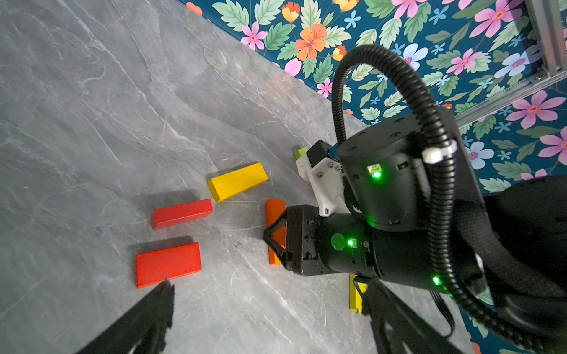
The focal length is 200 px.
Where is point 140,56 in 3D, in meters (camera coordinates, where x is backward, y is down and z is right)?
(-0.291, -0.168, -0.195)

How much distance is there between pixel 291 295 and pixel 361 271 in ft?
0.497

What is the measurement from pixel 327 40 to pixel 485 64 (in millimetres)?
447

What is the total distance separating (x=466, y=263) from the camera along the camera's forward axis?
0.365ft

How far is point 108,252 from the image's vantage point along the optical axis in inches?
7.57

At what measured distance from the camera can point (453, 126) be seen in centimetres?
10.2

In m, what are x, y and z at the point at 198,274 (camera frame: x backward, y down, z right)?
(-0.229, 0.104, -0.087)

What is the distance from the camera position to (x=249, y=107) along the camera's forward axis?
0.382 m

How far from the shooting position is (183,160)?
0.882ft

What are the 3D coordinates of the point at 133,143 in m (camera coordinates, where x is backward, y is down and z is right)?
(-0.241, -0.039, -0.170)

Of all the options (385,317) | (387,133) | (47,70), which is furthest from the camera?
(47,70)

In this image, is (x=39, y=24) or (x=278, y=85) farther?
(x=278, y=85)

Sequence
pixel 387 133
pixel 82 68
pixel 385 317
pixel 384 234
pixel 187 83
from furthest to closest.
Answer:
pixel 187 83, pixel 82 68, pixel 384 234, pixel 387 133, pixel 385 317

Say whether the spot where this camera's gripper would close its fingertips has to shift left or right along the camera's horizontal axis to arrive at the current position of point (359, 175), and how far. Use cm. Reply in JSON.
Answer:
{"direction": "right", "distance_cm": 5.3}

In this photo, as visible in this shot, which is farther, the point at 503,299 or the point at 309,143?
the point at 309,143

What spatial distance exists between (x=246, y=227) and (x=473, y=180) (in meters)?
0.239

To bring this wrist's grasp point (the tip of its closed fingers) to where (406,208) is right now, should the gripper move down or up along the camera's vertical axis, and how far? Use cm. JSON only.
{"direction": "up", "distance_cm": 3.3}

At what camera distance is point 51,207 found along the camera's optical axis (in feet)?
0.593

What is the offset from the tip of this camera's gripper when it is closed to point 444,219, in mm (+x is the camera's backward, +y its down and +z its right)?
(-10, -30, 91)

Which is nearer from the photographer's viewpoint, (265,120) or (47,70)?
(47,70)

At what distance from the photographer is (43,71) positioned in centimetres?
21.6

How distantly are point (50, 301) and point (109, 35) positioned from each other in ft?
1.007

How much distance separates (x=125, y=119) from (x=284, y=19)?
14.88 inches

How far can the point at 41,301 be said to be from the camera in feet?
0.519

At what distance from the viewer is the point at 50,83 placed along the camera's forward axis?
0.216m

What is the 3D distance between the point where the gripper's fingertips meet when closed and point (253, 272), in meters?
0.184

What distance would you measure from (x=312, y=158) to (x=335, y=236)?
9.8cm
